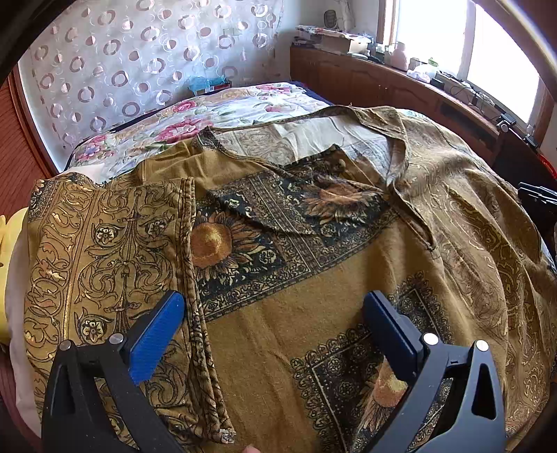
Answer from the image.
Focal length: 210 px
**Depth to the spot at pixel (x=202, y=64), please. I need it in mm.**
1316 mm.

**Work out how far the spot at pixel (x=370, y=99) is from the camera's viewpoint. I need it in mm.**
1195 mm.

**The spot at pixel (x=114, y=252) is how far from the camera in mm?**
124 mm.

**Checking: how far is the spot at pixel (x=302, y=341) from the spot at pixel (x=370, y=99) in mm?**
1639 mm.

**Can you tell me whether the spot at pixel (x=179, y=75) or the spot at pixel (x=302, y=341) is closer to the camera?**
The spot at pixel (x=302, y=341).

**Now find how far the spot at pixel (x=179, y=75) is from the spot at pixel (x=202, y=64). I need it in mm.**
215 mm.

